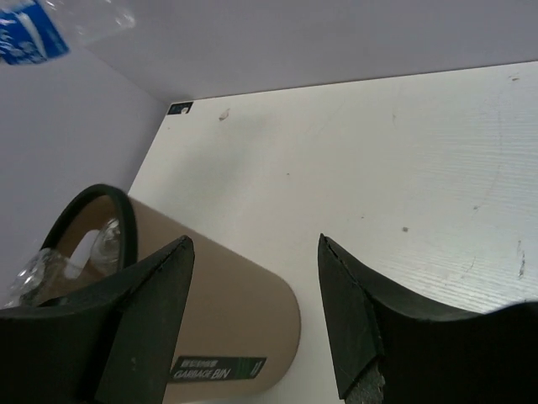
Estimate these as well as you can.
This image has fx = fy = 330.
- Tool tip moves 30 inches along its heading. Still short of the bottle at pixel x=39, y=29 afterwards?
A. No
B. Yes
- A.
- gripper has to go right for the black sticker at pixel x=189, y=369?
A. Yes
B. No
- B.
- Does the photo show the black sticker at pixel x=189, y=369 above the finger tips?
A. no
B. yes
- A.
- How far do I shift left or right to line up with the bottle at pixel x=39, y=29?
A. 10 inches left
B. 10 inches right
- A.
